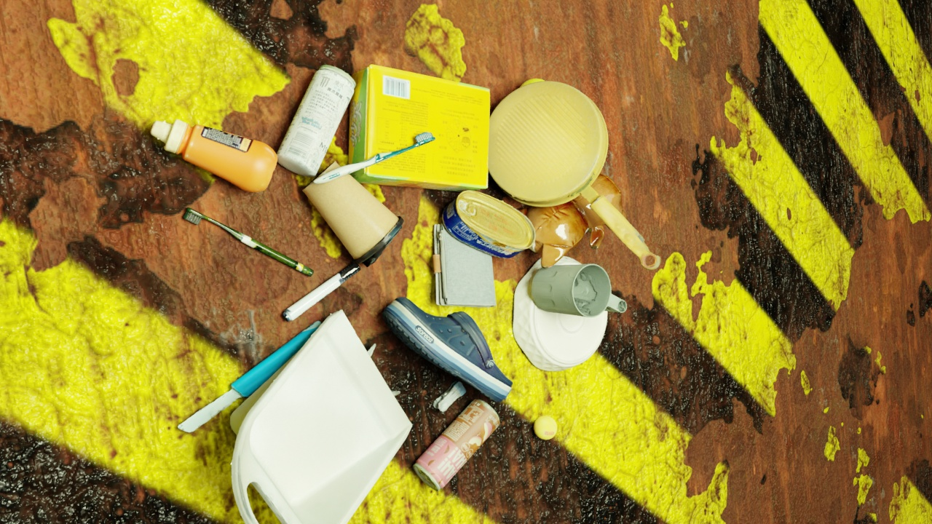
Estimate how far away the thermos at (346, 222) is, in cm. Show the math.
Opposite edges: (308, 184), (368, 259)
Physical size parallel to the image plane: about 13.3 cm
Size in the image = sqrt((368 - 308)^2 + (259 - 184)^2) = 96 px
Focal length: about 670 px
Distance from the camera = focal length * physical size / size in the image = 670 * 13.3 / 96 = 92.8 cm
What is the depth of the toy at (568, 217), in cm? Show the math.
Opposite edges: (532, 248), (621, 206)
Physical size parallel to the image plane: about 16.7 cm
Size in the image = sqrt((621 - 532)^2 + (248 - 206)^2) = 98 px
Distance from the camera = focal length * physical size / size in the image = 670 * 16.7 / 98 = 114.2 cm
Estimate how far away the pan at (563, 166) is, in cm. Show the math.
Opposite edges: (488, 168), (660, 259)
Physical size parallel to the image plane: about 30.5 cm
Size in the image = sqrt((660 - 488)^2 + (259 - 168)^2) = 195 px
Distance from the camera = focal length * physical size / size in the image = 670 * 30.5 / 195 = 104.8 cm
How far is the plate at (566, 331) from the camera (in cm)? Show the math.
Opposite edges: (514, 291), (596, 350)
Physical size parallel to the image plane: about 17.7 cm
Size in the image = sqrt((596 - 514)^2 + (350 - 291)^2) = 101 px
Distance from the camera = focal length * physical size / size in the image = 670 * 17.7 / 101 = 117.4 cm
